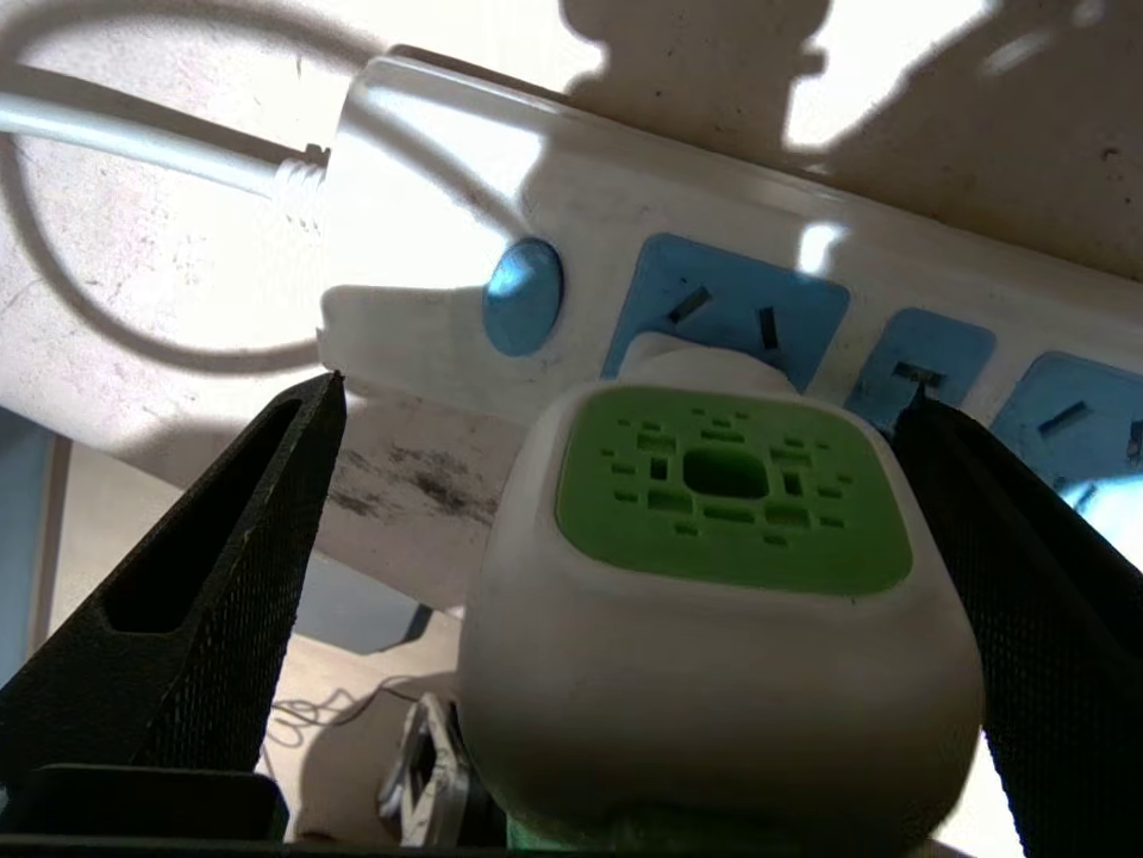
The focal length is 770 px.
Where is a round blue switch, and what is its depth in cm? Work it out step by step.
Pixel: (522, 297)
Opposite edges: (522, 240), (522, 355)
Span in the image = 355 - 240 = 115 px
True span ≈ 2.0 cm
Depth = focal length × true span / span in the image = 770 × 2.0 / 115 = 13.4 cm
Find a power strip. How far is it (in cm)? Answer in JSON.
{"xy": [869, 299], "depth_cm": 12.6}
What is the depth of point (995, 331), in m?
0.126
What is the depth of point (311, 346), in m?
0.171
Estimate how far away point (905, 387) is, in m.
0.132
